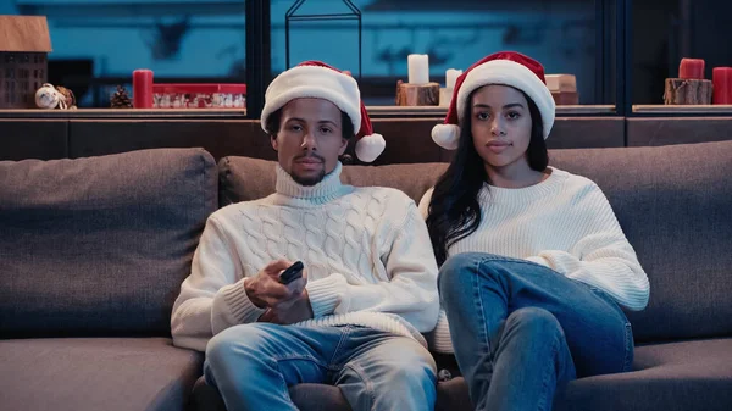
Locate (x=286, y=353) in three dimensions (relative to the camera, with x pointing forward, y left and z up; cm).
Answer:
(208, 16, -29)

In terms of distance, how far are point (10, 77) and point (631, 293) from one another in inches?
74.4

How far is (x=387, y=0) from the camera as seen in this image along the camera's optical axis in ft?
16.3

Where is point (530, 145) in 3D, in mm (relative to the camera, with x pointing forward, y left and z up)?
(2566, -397, 145)

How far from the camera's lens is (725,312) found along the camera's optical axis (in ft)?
8.14

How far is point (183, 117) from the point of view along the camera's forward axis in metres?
2.95

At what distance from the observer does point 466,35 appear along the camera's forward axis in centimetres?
498

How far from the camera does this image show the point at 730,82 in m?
3.15

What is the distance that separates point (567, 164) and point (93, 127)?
1296 millimetres

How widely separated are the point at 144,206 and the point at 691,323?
4.33ft

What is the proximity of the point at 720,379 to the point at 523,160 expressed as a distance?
0.80 meters

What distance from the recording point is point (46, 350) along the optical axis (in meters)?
2.26

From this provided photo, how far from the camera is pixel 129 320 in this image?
8.12 ft

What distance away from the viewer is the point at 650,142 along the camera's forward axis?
290 centimetres

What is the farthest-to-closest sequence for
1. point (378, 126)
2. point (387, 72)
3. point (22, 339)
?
point (387, 72) → point (378, 126) → point (22, 339)

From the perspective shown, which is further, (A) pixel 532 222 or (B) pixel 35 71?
(B) pixel 35 71

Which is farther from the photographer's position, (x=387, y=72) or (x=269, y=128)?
(x=387, y=72)

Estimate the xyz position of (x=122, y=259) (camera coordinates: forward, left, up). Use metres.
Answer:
(2.51, 0.58, -0.13)

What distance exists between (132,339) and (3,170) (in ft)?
1.79

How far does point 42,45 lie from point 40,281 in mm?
912

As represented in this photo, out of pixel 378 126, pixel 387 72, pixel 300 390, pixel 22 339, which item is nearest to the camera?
pixel 300 390

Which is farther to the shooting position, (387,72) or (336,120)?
(387,72)

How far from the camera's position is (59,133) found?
9.61 ft
